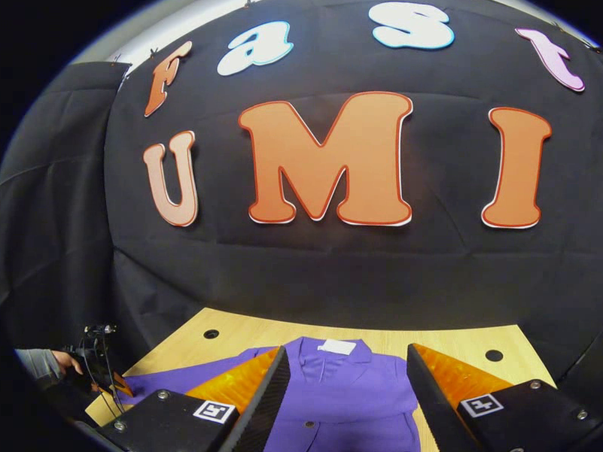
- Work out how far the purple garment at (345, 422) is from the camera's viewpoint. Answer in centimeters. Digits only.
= 30.4
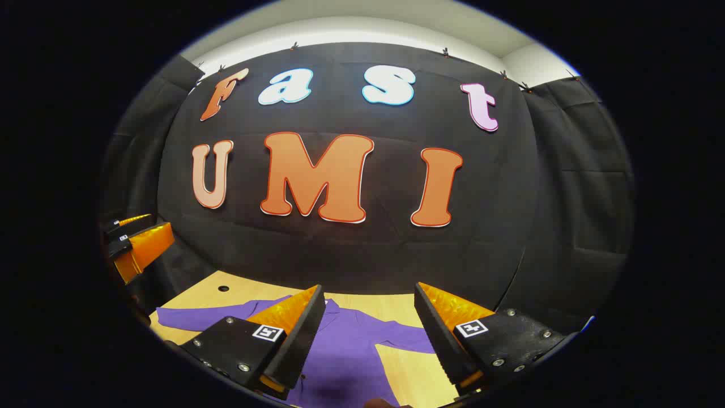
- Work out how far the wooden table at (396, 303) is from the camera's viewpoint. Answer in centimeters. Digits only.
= 62.6
